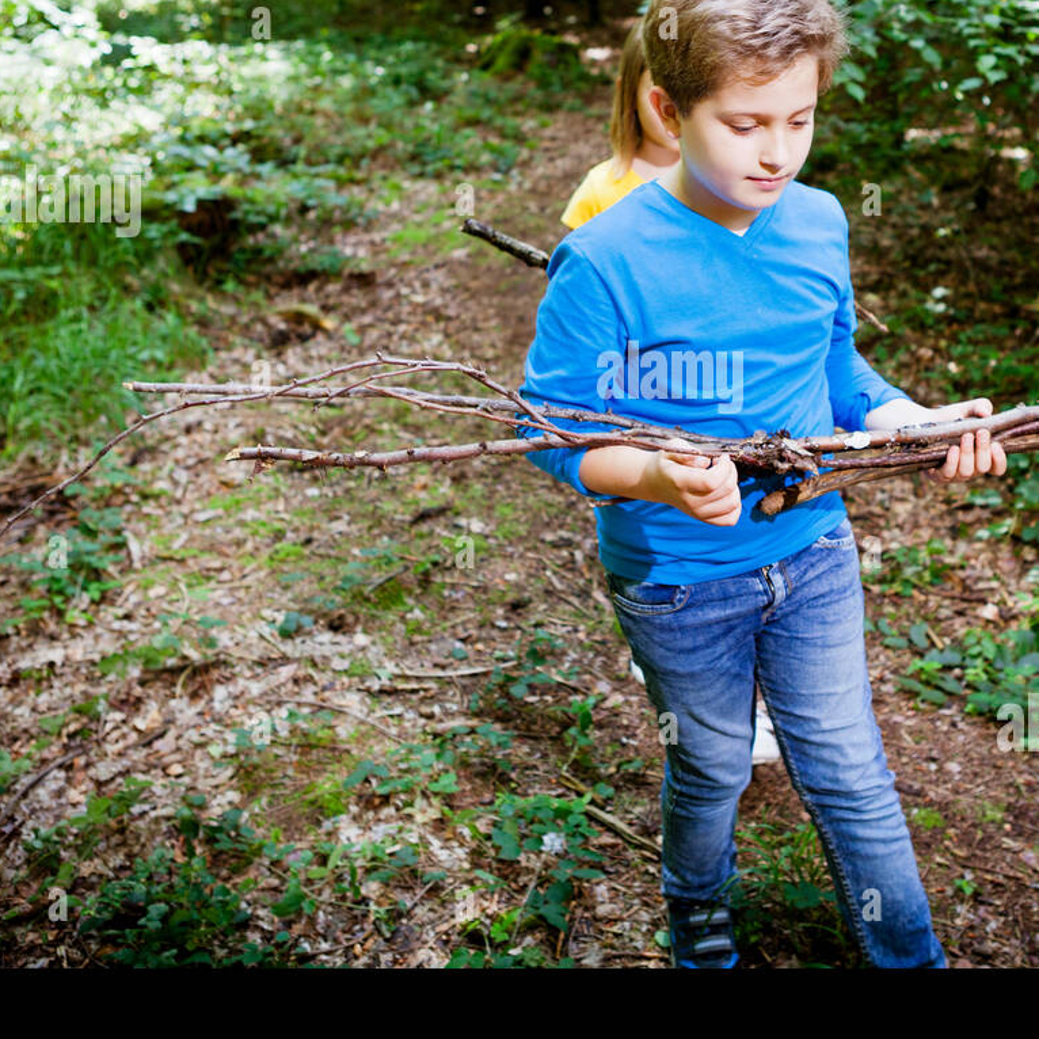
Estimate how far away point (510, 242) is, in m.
2.777
